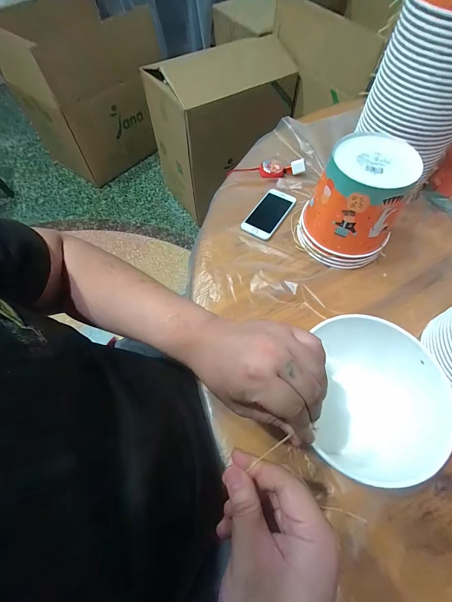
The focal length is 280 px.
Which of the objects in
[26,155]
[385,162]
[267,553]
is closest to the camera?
[267,553]

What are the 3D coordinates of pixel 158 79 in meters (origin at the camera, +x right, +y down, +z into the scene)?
(-0.264, -0.882, 1.084)

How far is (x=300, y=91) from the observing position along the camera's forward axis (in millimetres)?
1189

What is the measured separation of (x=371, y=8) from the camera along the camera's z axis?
1.117 metres

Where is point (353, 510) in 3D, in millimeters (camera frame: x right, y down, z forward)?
(158, 258, 345)

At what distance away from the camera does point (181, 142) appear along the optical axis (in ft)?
4.331

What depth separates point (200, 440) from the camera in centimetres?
36.0

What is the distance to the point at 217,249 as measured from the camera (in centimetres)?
52.9

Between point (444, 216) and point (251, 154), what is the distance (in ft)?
1.479

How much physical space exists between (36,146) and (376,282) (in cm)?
224.2

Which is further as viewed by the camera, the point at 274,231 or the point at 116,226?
the point at 116,226

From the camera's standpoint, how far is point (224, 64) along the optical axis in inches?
43.80

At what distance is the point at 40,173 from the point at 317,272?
196.1 cm

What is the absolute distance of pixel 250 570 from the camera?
0.623 ft

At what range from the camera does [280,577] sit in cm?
18.4

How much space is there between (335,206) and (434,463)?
34.4 centimetres

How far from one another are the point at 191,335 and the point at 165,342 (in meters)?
0.032

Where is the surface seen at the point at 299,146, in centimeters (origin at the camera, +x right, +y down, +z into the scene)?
(18.2, -38.4, 66.9)

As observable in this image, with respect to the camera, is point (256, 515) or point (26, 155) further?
point (26, 155)

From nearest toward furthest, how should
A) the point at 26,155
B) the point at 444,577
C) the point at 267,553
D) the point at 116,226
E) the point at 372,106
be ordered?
the point at 267,553, the point at 444,577, the point at 372,106, the point at 116,226, the point at 26,155

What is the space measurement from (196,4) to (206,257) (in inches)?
94.17

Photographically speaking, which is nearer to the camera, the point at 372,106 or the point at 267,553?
the point at 267,553

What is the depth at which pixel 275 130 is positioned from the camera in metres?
0.685
